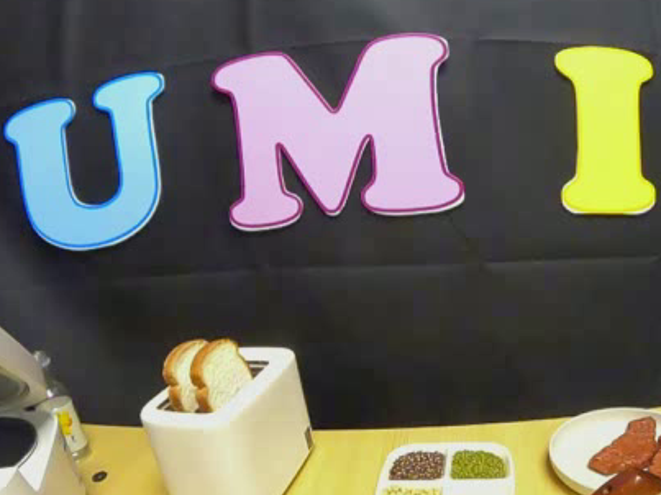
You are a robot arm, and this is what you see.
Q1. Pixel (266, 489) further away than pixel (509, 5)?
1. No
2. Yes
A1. 1.

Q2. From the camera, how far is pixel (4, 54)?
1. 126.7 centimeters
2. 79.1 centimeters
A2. 2.

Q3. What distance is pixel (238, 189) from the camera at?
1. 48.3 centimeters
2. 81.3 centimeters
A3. 2.

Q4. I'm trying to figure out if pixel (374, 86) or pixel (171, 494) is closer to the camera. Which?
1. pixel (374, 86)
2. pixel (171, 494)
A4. 2.

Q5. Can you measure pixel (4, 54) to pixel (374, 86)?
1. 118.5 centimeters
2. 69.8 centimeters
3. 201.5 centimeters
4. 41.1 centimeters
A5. 2.

